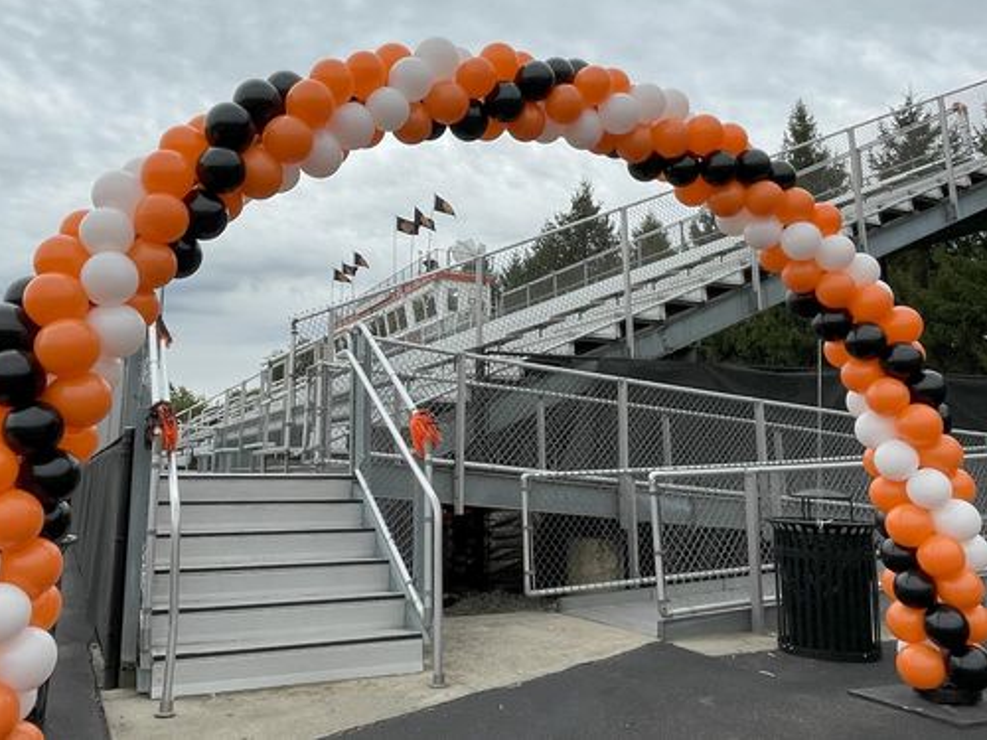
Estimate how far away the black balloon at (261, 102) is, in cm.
394.1
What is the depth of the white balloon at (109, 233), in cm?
357.4
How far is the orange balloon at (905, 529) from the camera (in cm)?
484.4
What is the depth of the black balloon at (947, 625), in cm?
465.6
